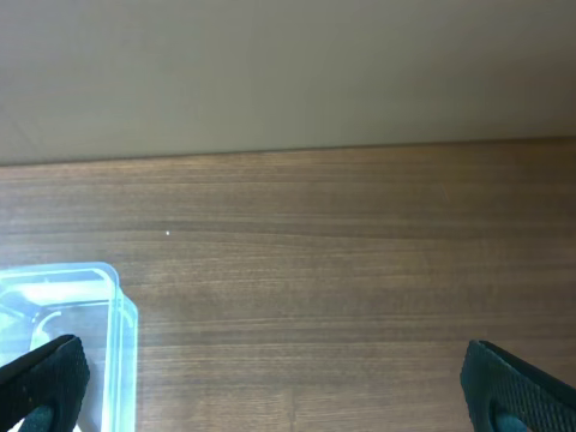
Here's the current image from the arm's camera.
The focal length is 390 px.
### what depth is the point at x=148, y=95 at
15.7 inches.

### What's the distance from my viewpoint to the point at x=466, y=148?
21.1 inches.

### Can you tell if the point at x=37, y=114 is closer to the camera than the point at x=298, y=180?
Yes.

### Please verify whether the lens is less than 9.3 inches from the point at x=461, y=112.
No.

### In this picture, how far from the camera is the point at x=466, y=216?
19.4 inches.

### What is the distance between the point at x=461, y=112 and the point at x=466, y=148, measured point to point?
2.9 inches.

